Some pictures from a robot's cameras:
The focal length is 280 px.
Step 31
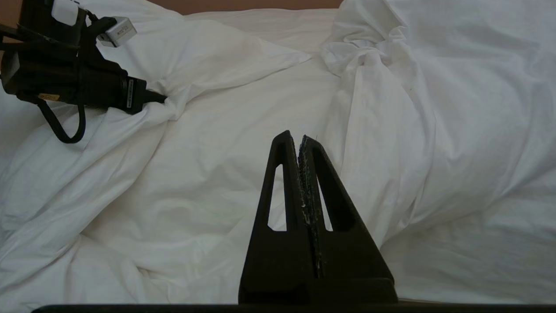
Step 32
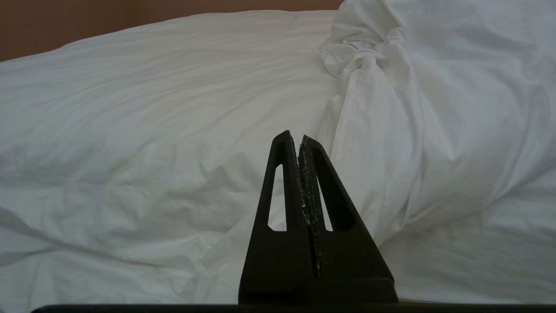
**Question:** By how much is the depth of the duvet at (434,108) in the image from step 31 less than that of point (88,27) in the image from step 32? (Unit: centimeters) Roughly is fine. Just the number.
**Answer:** 153

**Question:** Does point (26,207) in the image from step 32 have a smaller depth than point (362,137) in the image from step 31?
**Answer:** no

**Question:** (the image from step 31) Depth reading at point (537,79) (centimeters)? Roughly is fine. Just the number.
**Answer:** 35

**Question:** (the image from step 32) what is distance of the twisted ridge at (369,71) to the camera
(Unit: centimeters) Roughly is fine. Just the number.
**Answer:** 39

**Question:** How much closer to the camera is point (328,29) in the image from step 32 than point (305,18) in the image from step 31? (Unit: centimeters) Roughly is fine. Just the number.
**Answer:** 25

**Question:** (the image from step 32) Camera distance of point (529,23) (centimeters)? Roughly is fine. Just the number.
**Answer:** 38

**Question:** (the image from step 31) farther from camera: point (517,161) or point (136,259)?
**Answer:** point (136,259)

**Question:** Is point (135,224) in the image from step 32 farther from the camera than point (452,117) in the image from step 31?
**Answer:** yes

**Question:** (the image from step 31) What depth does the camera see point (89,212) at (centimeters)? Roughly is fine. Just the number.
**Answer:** 37

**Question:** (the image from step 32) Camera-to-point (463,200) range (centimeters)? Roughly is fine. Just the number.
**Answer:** 35

